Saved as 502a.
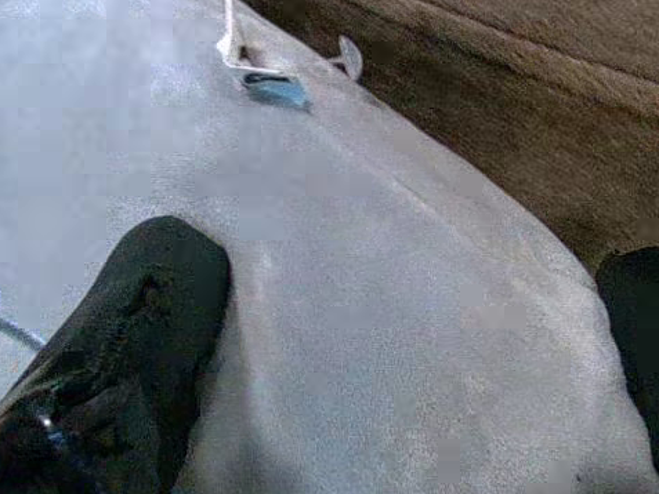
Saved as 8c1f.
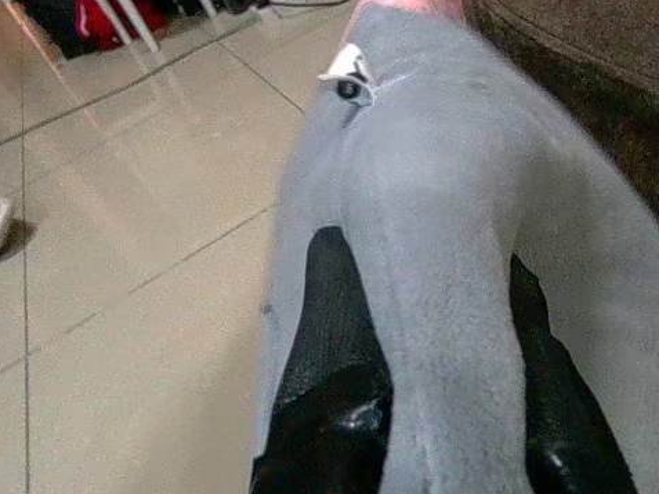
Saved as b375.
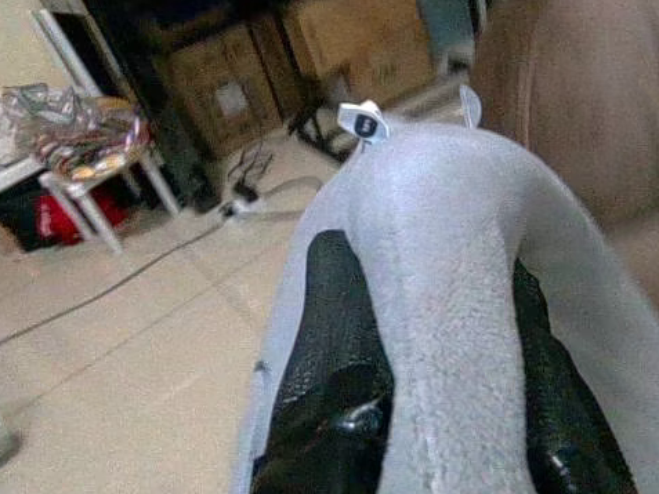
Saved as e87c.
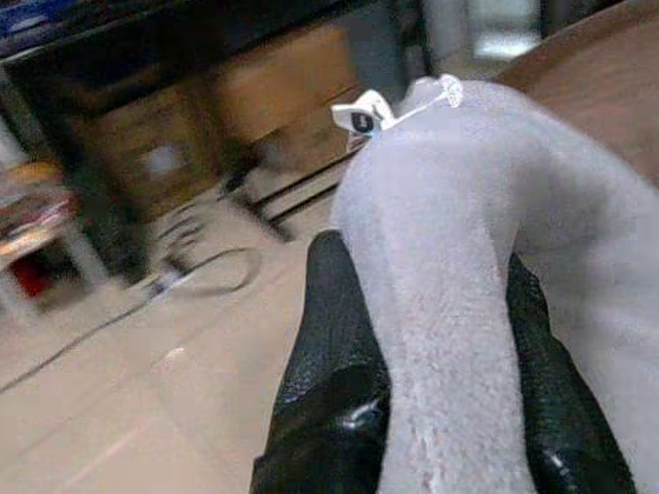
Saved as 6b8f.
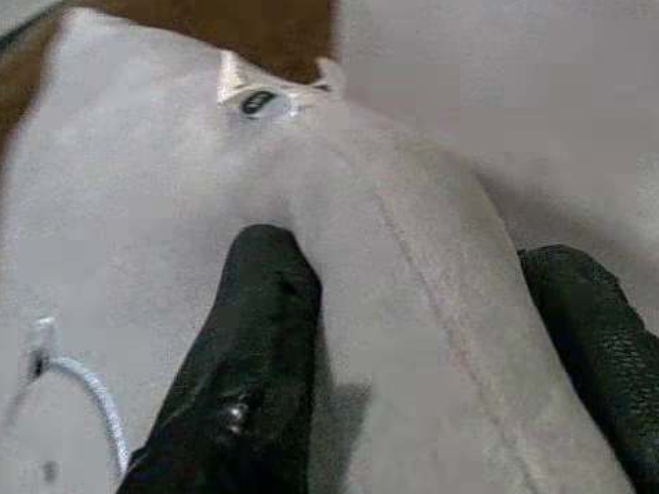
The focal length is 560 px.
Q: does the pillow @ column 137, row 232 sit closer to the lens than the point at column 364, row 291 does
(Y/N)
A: N.
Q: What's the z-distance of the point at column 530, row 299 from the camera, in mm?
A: 68 mm.
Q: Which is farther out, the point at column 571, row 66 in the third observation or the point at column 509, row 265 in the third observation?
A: The point at column 571, row 66 in the third observation.
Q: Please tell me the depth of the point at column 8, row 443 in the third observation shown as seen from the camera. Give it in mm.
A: 1189 mm.
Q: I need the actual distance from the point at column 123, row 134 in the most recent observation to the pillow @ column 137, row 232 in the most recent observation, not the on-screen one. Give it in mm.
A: 34 mm.
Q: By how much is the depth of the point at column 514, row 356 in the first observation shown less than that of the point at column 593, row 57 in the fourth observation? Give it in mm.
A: 475 mm.
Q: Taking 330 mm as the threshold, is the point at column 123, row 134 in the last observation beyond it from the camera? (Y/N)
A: N.
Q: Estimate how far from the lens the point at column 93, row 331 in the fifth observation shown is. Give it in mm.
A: 128 mm.
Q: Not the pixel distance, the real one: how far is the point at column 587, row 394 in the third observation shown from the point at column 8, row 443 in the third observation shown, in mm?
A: 1361 mm.
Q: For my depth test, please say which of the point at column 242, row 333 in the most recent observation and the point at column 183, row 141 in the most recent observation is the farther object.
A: The point at column 183, row 141 in the most recent observation.
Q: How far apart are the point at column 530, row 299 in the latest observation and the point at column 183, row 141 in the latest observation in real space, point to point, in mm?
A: 82 mm.
